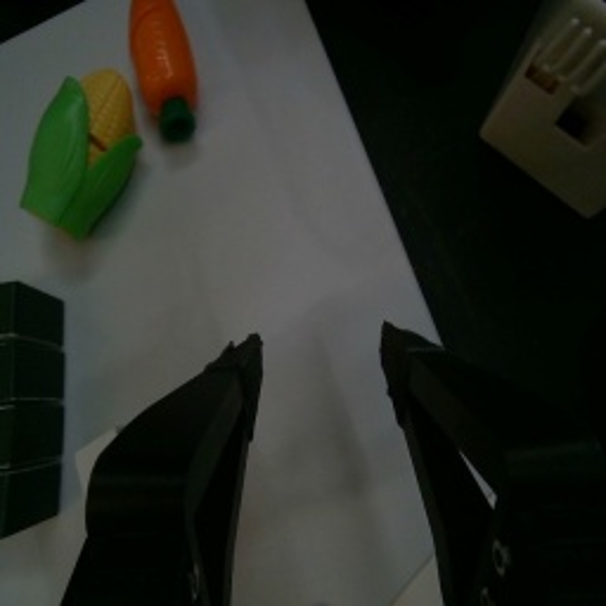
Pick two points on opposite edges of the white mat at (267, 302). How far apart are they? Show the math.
Actual span ≈ 21.0 cm
Edge pixels: (65, 302), (422, 302)
Span in pixels = 422 - 65 = 357 px
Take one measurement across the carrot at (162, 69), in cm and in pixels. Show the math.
Actual span ≈ 3.2 cm
Edge pixels: (138, 76), (193, 62)
Span in pixels = √((193 - 138)² + (76 - 62)²) = 57 px
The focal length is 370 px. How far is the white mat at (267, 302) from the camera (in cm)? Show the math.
Depth = focal length × actual span / span in pixels = 370 × 21.0 / 357 = 21.8 cm
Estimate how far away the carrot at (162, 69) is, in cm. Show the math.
Depth = focal length × actual span / span in pixels = 370 × 3.2 / 57 = 20.8 cm
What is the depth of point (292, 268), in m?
0.22
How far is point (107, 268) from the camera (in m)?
0.22
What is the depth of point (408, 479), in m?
0.19
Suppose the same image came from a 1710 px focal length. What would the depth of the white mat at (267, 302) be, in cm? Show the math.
Depth = focal length × actual span / span in pixels = 1710 × 21.0 / 357 = 100.6 cm
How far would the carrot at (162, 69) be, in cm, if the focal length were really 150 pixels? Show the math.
Depth = focal length × actual span / span in pixels = 150 × 3.2 / 57 = 8.4 cm
